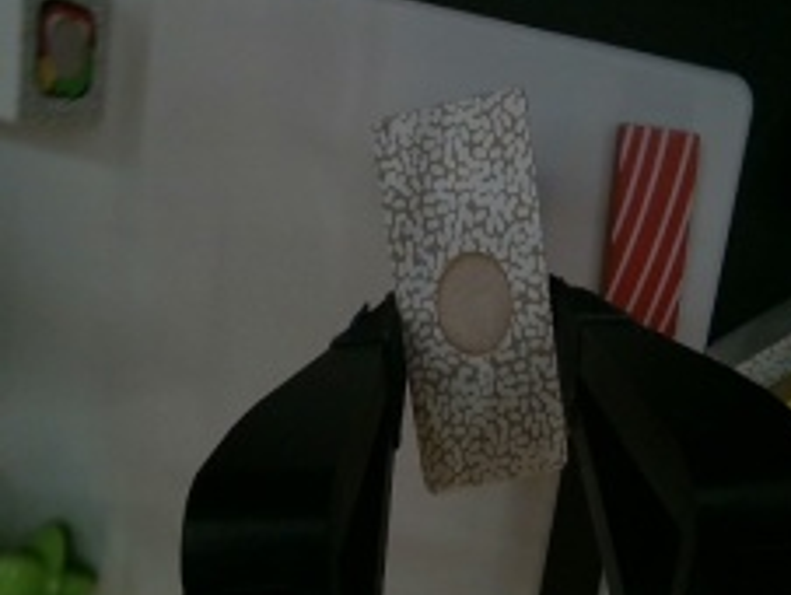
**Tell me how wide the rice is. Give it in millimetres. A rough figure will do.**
35

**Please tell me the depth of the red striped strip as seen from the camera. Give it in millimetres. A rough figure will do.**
189

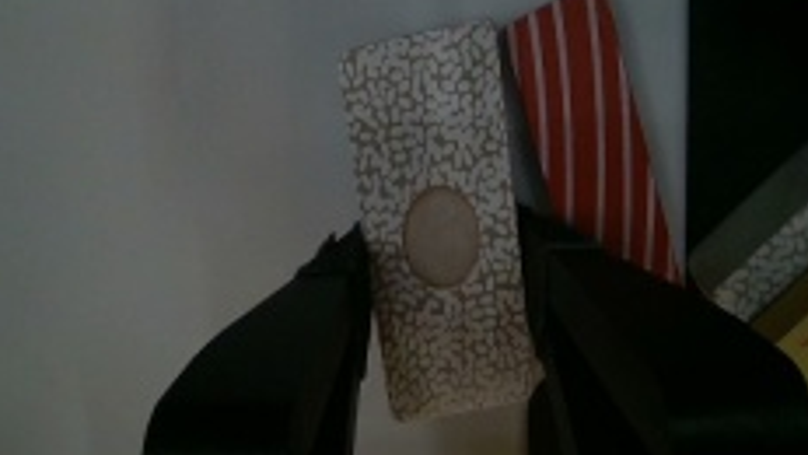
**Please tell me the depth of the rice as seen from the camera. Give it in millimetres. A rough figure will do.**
129

